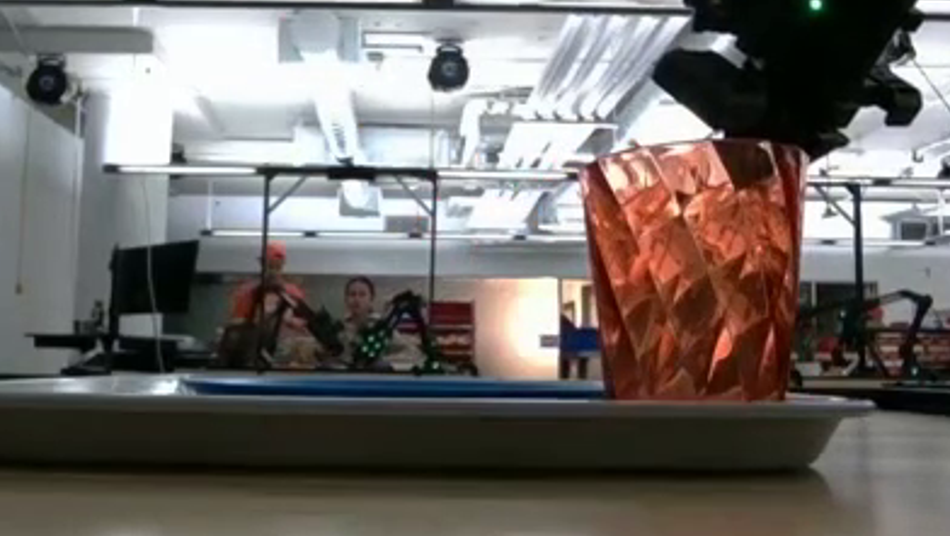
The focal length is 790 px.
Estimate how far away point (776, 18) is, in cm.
43.8
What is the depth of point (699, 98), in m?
0.41
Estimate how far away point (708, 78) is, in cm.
40.0
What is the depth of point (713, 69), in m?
0.40
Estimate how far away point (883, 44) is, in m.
0.41
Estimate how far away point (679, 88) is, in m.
0.41
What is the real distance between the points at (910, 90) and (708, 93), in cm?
16.2
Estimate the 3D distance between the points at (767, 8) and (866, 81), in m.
0.07
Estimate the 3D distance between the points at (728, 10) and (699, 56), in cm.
6.5
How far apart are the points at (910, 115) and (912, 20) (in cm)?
8.3
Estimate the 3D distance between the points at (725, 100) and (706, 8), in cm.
9.1
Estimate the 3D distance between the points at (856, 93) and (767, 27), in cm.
6.0
